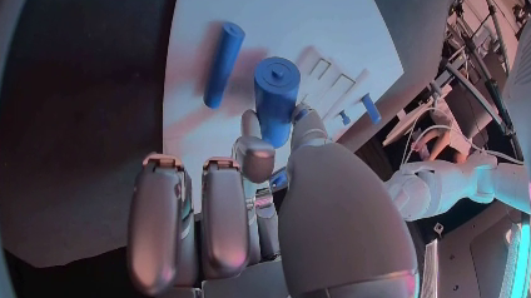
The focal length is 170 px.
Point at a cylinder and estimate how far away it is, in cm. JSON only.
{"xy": [232, 36], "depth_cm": 8.3}
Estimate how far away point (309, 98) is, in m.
0.175
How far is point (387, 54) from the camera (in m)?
0.201
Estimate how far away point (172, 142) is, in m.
0.135
